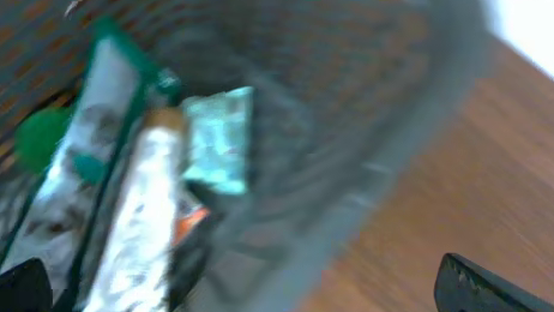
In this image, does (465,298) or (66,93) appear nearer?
(465,298)

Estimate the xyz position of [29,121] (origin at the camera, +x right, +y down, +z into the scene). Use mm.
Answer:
(-228, -31, 338)

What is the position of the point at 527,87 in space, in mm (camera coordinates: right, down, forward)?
(360, -100, 585)

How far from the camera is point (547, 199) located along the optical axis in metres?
0.543

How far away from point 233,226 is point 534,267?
0.383 metres

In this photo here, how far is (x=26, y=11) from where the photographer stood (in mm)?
274

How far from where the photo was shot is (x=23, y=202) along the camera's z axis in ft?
1.321

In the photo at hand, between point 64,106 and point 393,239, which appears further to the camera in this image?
point 393,239

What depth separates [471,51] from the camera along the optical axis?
0.246 meters

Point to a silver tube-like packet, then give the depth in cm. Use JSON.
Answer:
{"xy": [143, 238], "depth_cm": 36.4}

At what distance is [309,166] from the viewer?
0.467 metres

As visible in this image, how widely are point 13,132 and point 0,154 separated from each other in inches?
1.15

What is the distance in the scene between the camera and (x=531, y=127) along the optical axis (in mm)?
568

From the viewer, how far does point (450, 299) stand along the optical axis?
0.091 meters

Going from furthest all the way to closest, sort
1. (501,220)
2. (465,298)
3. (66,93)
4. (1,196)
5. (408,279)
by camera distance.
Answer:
(501,220)
(408,279)
(1,196)
(66,93)
(465,298)

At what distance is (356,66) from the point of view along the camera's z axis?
36.8 cm

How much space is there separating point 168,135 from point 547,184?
50.1cm

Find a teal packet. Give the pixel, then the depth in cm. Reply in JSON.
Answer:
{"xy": [218, 141], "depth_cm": 41.7}

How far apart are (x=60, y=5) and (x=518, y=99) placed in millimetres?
591

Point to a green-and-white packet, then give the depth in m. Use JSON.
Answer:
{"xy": [95, 118], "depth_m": 0.339}

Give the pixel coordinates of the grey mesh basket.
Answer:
(425, 82)
